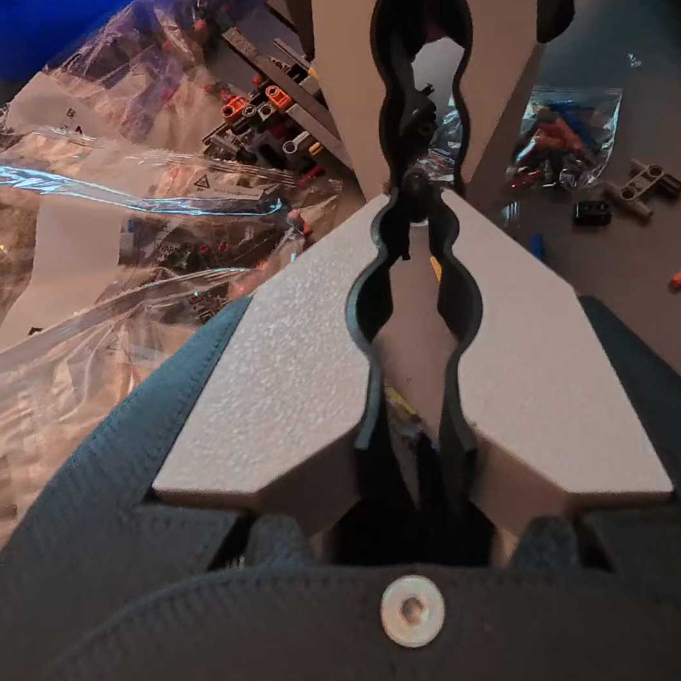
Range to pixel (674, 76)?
about 21.0 centimetres
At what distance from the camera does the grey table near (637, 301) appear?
about 18.5 centimetres
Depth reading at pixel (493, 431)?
about 7.1 centimetres
